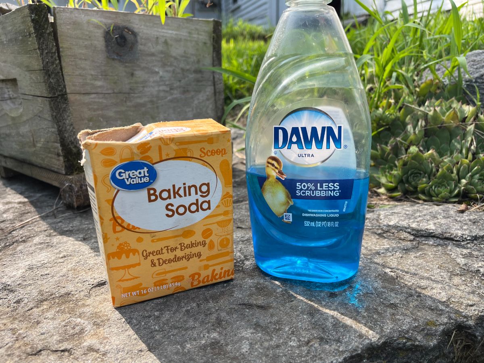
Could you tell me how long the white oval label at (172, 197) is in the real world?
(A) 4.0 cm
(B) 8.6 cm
(B) 8.6 cm

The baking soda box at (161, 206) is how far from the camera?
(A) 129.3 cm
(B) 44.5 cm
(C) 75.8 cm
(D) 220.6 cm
(B) 44.5 cm

